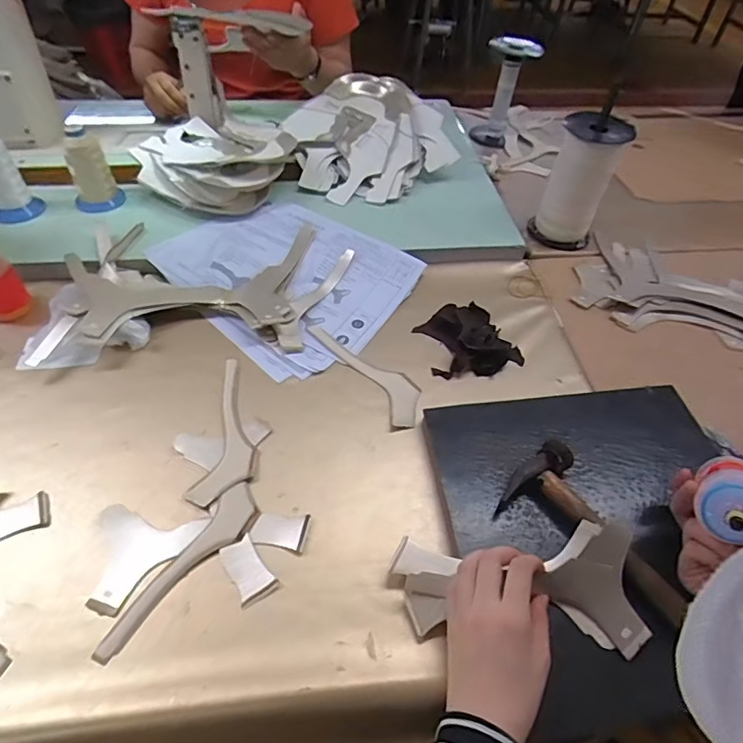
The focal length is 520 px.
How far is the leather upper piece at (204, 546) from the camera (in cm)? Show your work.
Opposite edges: (249, 485), (101, 664)
True size ≈ 20.6 cm
Size in pixels = √((249 - 101)² + (664 - 485)²) = 232 px
Depth = focal length × true size / size in pixels = 520 × 20.6 / 232 = 46.2 cm
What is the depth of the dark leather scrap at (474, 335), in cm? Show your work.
Opposite edges: (450, 303), (487, 377)
True size ≈ 10.3 cm
Size in pixels = √((487 - 450)² + (377 - 303)²) = 83 px
Depth = focal length × true size / size in pixels = 520 × 10.3 / 83 = 64.5 cm
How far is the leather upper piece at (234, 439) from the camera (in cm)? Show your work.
Opposite edges: (236, 359), (192, 504)
True size ≈ 16.3 cm
Size in pixels = √((236 - 192)² + (504 - 359)²) = 152 px
Depth = focal length × true size / size in pixels = 520 × 16.3 / 152 = 55.8 cm
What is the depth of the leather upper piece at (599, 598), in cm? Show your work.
Opposite edges: (544, 561), (643, 646)
True size ≈ 10.6 cm
Size in pixels = √((643 - 544)² + (646 - 561)²) = 130 px
Depth = focal length × true size / size in pixels = 520 × 10.6 / 130 = 42.4 cm
